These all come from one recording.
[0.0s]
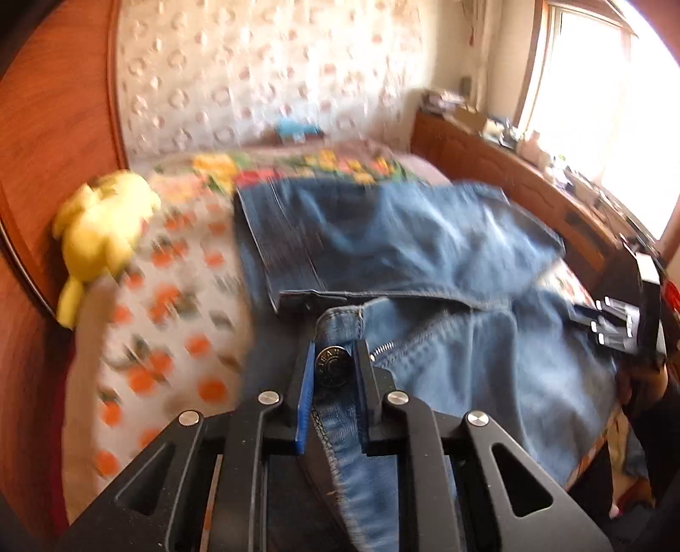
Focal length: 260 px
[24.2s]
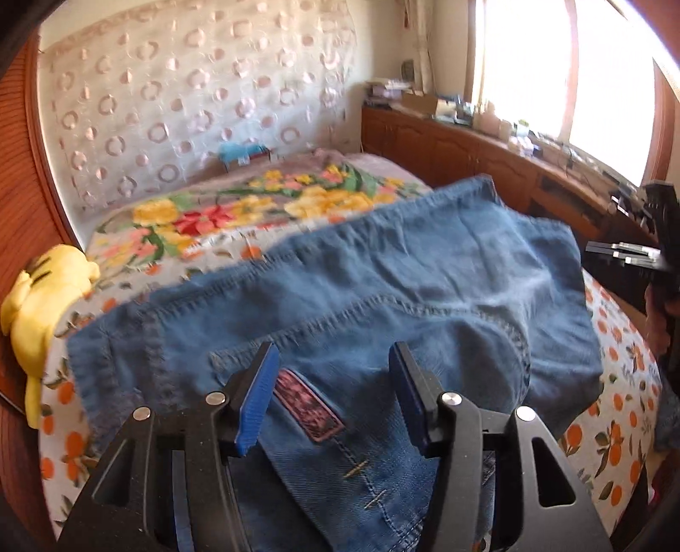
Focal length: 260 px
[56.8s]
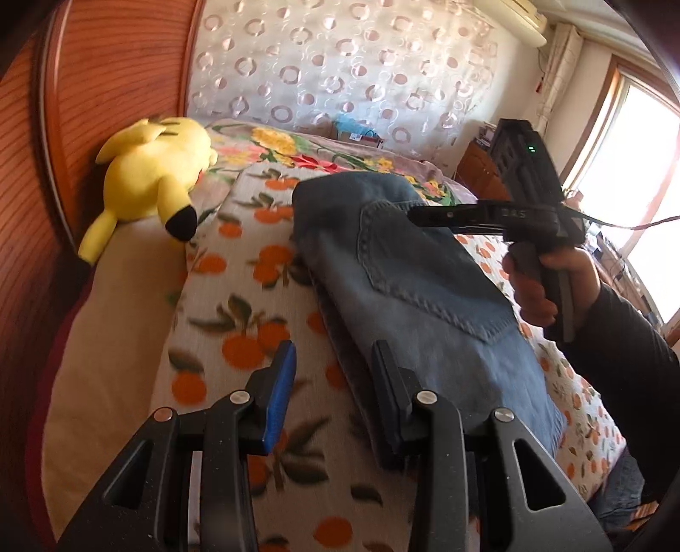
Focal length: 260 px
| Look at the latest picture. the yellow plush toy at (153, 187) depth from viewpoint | 15 inches. |
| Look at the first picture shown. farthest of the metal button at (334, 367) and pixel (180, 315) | Pixel (180, 315). |
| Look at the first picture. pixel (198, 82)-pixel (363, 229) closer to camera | Pixel (363, 229). |
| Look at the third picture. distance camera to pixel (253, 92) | 55 inches. |
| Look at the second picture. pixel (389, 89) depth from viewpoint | 59 inches. |
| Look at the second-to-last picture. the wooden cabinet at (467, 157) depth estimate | 48 inches. |
